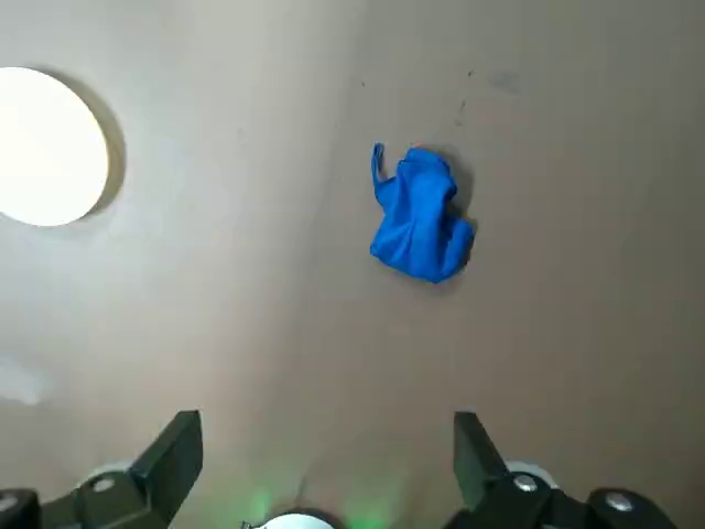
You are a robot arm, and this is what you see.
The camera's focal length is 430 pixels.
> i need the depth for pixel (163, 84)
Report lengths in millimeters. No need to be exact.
Roughly 505 mm from the viewpoint.
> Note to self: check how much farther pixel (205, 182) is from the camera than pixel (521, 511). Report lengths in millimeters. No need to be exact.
Estimated 449 mm.
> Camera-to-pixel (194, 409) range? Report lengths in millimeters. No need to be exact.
The depth is 625 mm.
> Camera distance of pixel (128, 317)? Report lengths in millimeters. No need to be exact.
Estimated at 589 mm.
